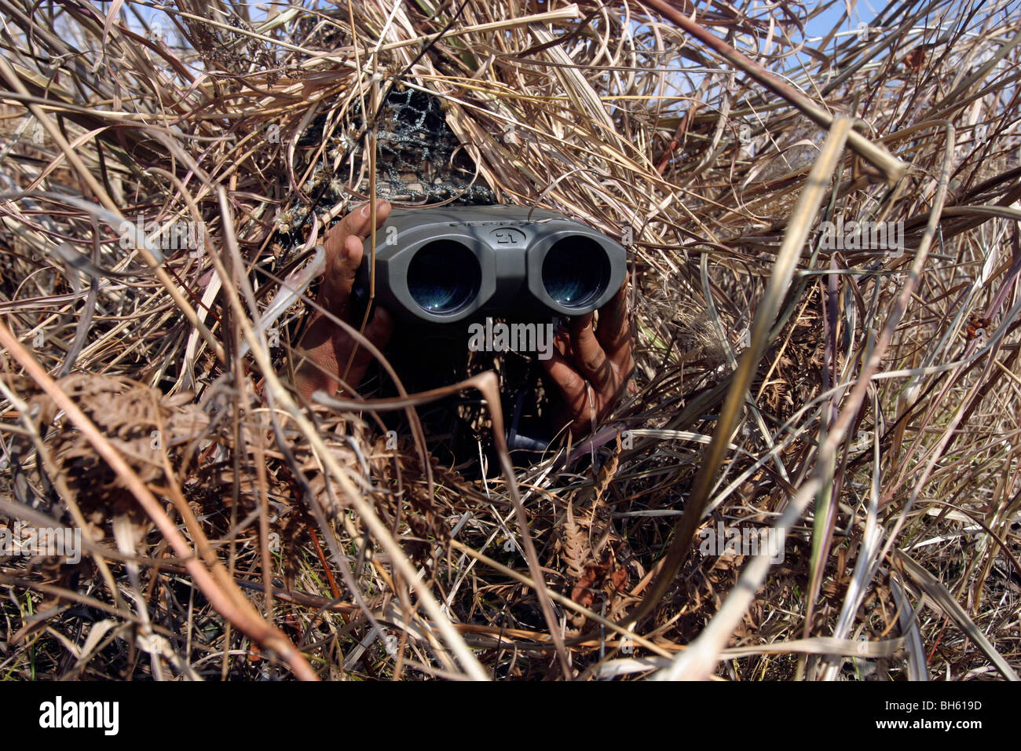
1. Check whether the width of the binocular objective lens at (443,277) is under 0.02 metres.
No.
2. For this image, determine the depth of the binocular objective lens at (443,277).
47.8 centimetres.
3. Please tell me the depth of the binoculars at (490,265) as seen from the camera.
45.1 centimetres.
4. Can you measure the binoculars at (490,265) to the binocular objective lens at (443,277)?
3.8 centimetres.
